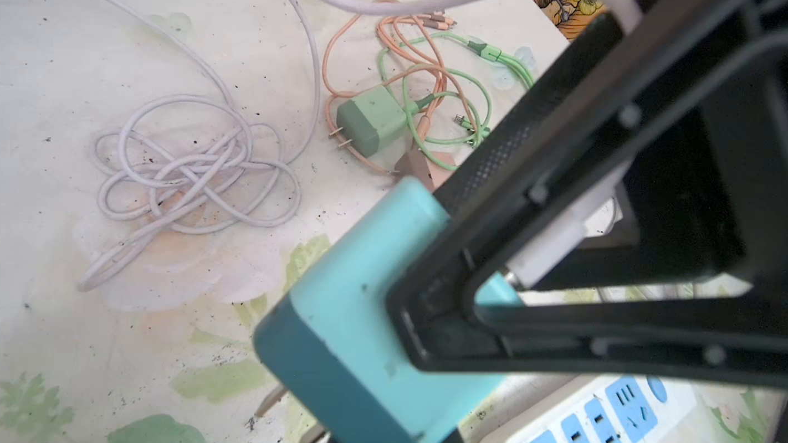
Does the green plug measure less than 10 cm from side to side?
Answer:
yes
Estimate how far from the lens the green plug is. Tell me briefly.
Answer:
Measured from the camera, the green plug is 29.1 cm away.
